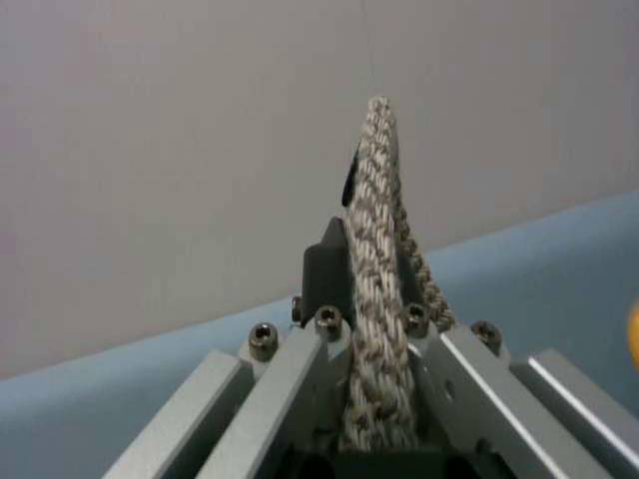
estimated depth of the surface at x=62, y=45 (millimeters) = 623
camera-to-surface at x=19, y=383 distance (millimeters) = 655
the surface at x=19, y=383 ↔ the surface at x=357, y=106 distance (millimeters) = 809
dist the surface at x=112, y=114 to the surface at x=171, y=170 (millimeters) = 140
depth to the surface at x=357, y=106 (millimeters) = 651
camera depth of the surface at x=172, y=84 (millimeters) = 636
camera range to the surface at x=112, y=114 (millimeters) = 643
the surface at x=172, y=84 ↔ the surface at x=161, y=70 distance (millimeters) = 28
